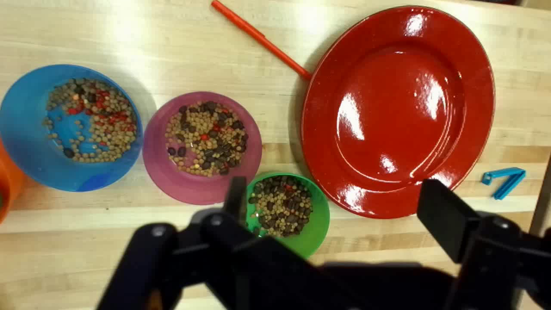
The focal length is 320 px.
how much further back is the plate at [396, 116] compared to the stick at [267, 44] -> Approximately 5.2 cm
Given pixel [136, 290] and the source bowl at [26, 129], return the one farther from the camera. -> The source bowl at [26, 129]
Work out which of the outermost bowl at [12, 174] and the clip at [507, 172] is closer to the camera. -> The outermost bowl
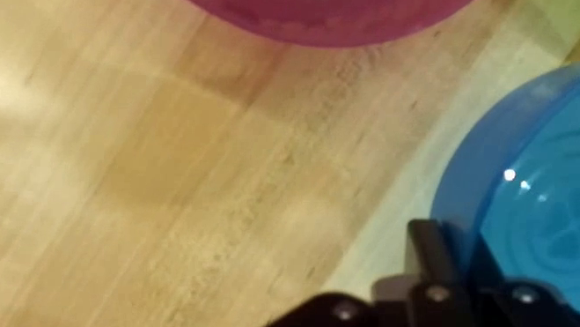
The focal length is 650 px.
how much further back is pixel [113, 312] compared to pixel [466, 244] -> Approximately 6.0 cm
